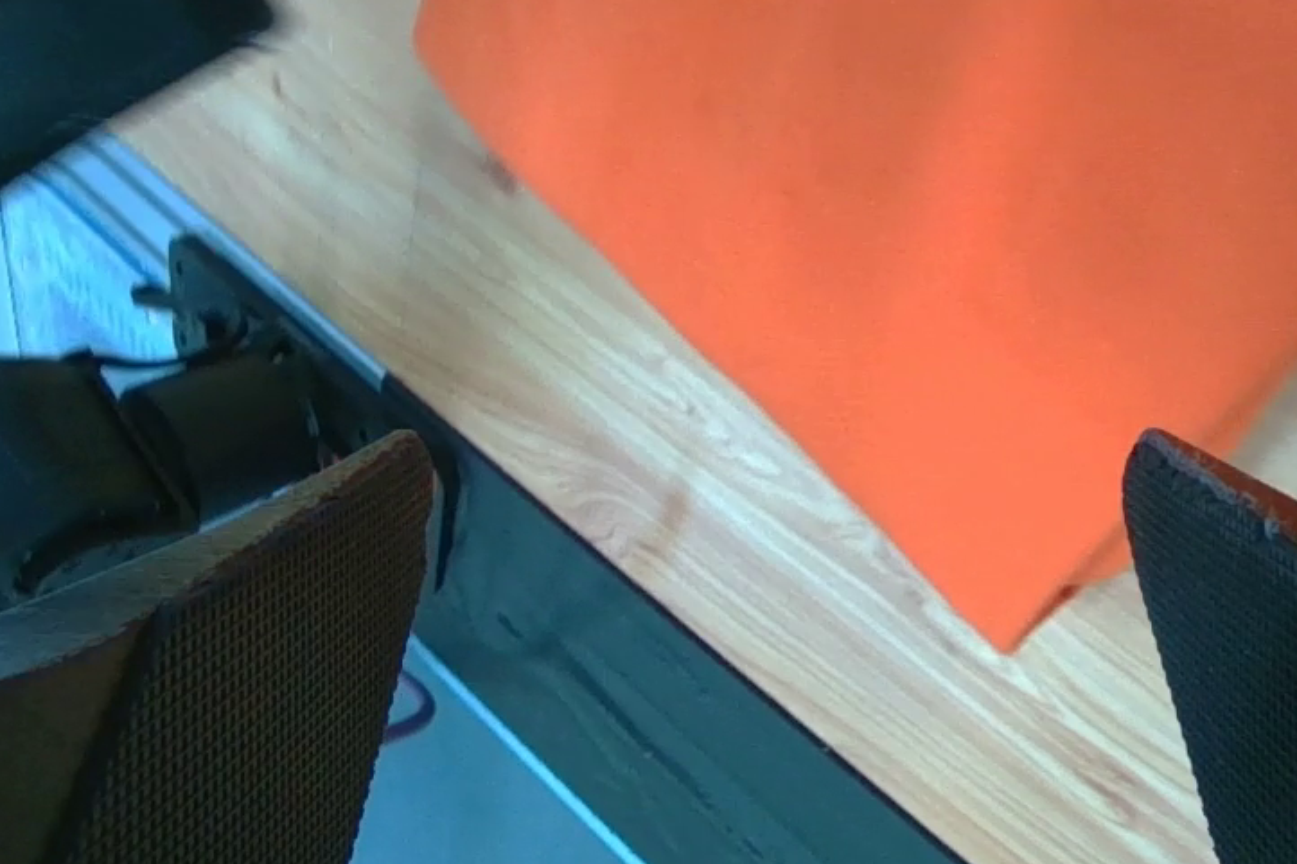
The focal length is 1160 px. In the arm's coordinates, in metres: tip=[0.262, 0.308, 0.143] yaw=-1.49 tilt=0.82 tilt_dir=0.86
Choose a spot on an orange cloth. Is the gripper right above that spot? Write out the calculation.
Orange cloth: at (1024, 6)
Spot straight below the gripper: (1083, 261)
Offset right in the picture ≈ -0.012 m
Offset up in the picture ≈ 0.046 m
Picture right, in the arm's axes = (cos(yaw), sin(yaw)) = (cos(-1.49), sin(-1.49)) = (0.081, -0.997)
Picture up, in the arm's axes = (-sin(yaw), cos(yaw)) = (0.997, 0.081)
Move = offset right × picture right + offset up × picture up = -0.012 × (0.081, -0.997) + 0.046 × (0.997, 0.081) = (0.045, 0.016) m
Target = tip + move = (0.262, 0.308) + (0.045, 0.016) = (0.307, 0.324) m
Distance to move = √(0.045² + 0.016²) = 0.048 m
Lined up (within 0.02 m)? 0.048 ≥ 0.02, so no
